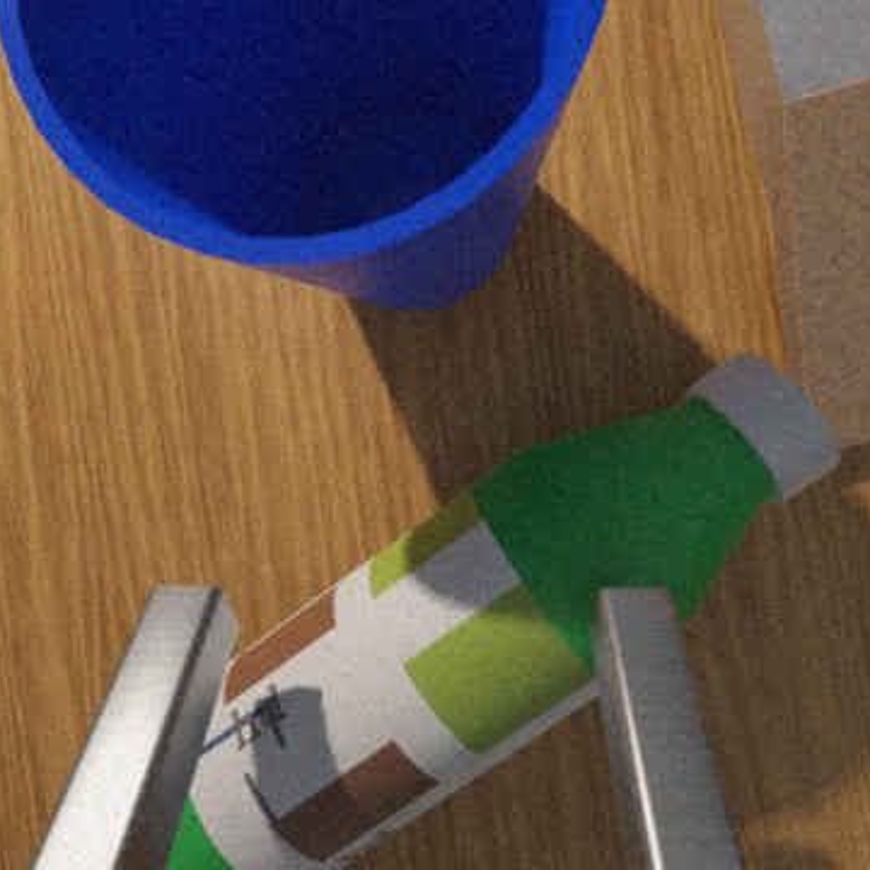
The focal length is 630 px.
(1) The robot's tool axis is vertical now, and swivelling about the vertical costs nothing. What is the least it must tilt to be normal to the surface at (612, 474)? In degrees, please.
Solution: 40
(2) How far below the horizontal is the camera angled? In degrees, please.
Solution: 82
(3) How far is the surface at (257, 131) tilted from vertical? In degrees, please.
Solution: 7
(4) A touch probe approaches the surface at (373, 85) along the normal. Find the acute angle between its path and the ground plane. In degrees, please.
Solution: 7
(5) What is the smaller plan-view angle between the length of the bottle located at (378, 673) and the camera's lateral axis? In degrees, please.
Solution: 36
